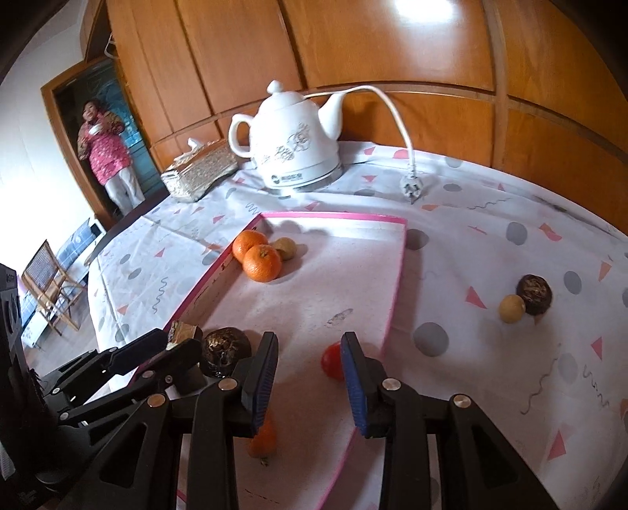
Query: Estimate, in the real 3D scene, the distance from pixel (163, 397) to the dark brown round fruit near (224, 349). Round it.
Result: Close to 11 centimetres.
Query: Depth check: is the small yellow fruit near (511, 309) in front of the small orange fruit near (263, 439) from the camera's point of view? (yes/no)
Result: No
Query: Work out whether the dark brown round fruit near (224, 349) or pixel (141, 106) is the more distant one.
Result: Pixel (141, 106).
Query: From this vantage point, how far off is the red tomato near (334, 359)? Round it.
Result: Roughly 15 centimetres from the viewpoint.
Query: Find the depth of the small brownish fruit near (285, 248). Round it.
Result: About 26 centimetres from the camera.
